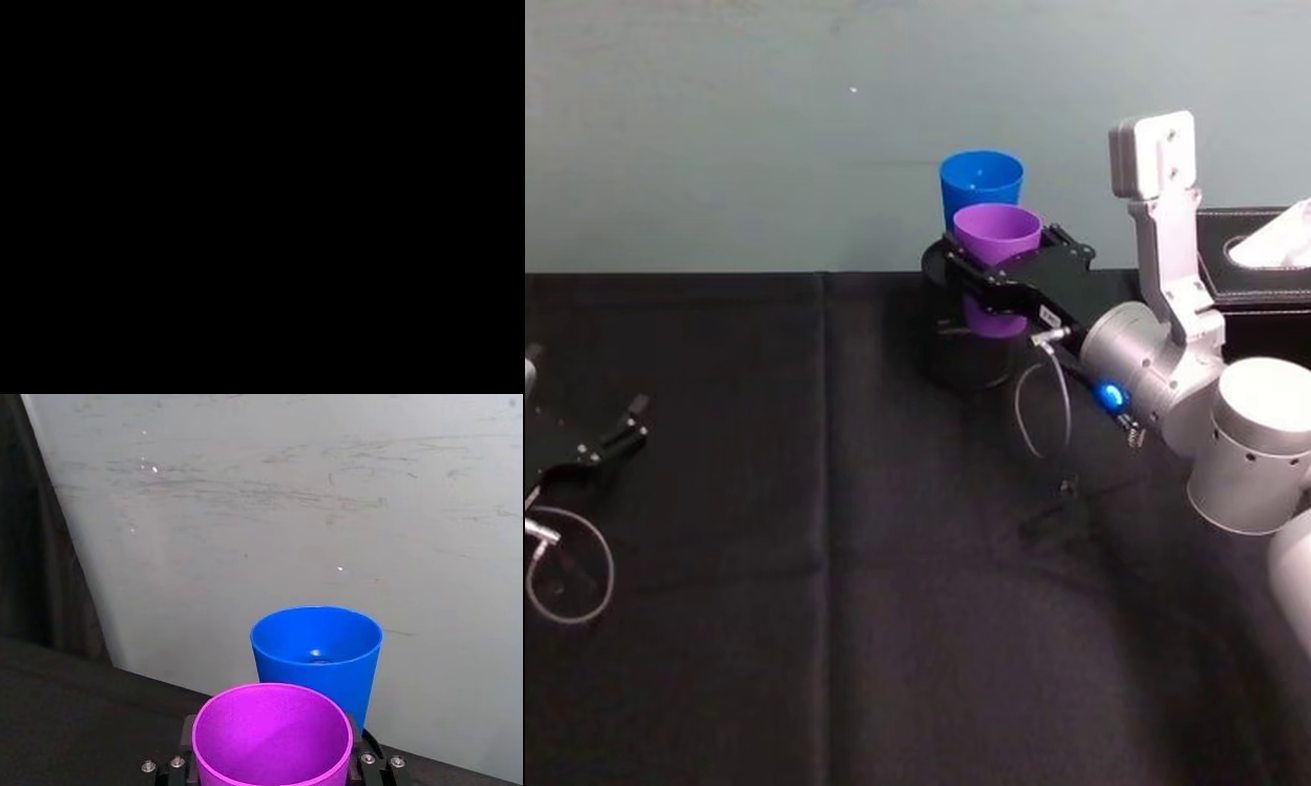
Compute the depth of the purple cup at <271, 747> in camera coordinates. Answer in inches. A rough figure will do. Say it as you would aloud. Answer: Six inches
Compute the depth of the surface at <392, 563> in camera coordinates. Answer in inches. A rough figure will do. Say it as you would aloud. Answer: Twenty-two inches
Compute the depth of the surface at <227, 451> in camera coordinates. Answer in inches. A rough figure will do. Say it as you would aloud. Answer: Twenty-four inches
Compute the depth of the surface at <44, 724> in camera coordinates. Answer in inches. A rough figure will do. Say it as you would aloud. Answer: Sixteen inches
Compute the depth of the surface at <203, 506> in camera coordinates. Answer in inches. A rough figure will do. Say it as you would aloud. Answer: Twenty-seven inches
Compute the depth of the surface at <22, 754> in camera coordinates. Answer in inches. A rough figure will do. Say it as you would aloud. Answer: Fifteen inches
